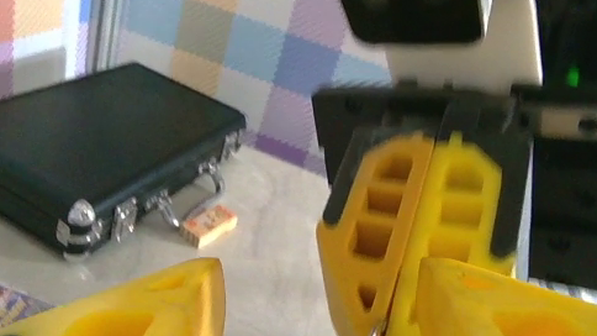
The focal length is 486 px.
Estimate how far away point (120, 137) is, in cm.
52.3
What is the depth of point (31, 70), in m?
0.69
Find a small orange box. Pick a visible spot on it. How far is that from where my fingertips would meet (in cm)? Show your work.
Where the fingertips would meet: at (320, 285), depth: about 9.3 cm
Small orange box: at (210, 225), depth: about 51.6 cm
Forward = object depth - fingertip depth = 51.6 - 9.3 = 42.3 cm
Right of the fingertips: about -11.4 cm
Down from the fingertips: about 9.7 cm
Total distance = sqrt(forward^2 + right^2 + down^2) = sqrt(42.3^2 + (-11.4)^2 + 9.7^2) = 44.9 cm
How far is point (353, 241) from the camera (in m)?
0.12
